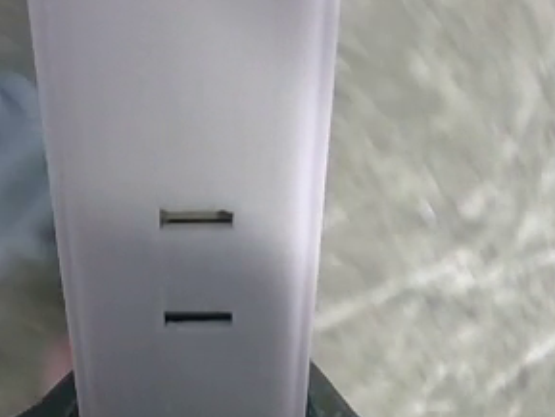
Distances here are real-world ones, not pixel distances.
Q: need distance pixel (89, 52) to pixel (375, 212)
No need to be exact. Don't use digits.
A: Twenty-four centimetres.
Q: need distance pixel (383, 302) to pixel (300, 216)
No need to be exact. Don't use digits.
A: Twenty-four centimetres.
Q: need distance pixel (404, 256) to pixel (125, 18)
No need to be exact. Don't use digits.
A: Twenty-six centimetres.
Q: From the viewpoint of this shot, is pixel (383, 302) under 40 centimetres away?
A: Yes.
